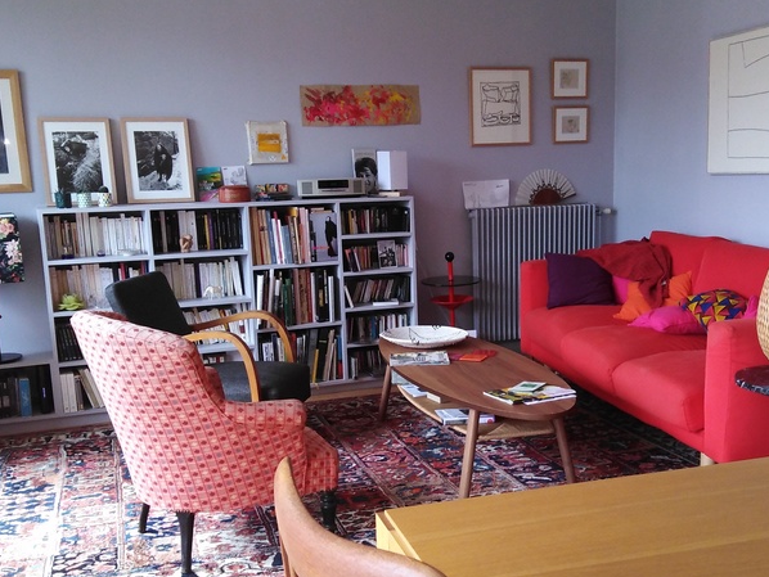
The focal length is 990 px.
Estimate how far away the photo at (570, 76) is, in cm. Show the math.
Edges: (570, 58), (570, 99)
Physical size: about 23.7 cm
Size in the image = 99 - 58 = 41 px
Depth = focal length * physical size / size in the image = 990 * 23.7 / 41 = 572.3 cm
